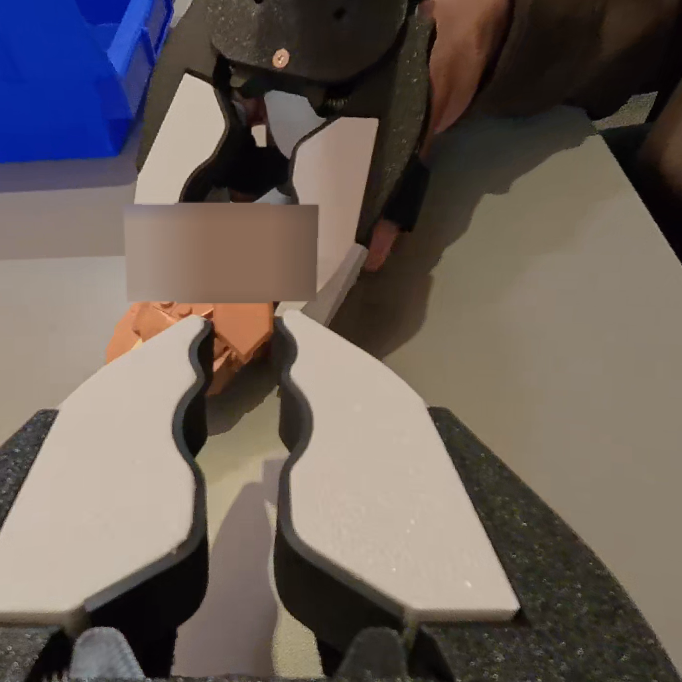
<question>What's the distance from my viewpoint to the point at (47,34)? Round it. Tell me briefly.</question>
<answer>Around 10 inches.</answer>
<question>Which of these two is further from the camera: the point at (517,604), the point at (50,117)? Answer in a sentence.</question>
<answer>The point at (50,117) is further.</answer>
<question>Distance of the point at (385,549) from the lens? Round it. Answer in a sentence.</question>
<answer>The camera is 3 inches from the point at (385,549).</answer>
